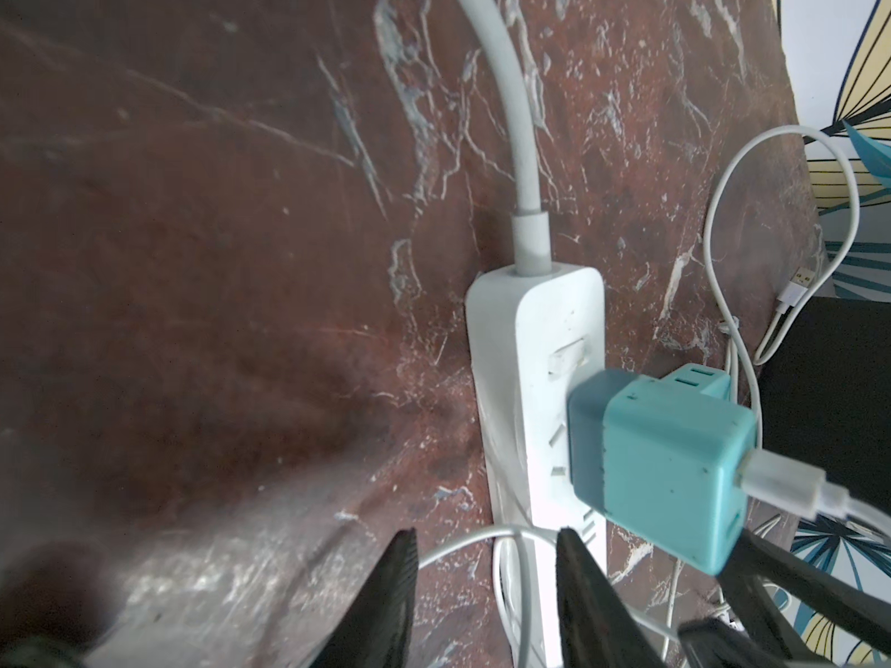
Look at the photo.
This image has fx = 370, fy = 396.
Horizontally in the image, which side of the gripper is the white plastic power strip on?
right
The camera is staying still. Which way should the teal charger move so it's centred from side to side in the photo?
left
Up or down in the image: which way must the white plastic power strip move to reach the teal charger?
down
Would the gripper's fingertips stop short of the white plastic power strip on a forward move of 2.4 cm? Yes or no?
Yes
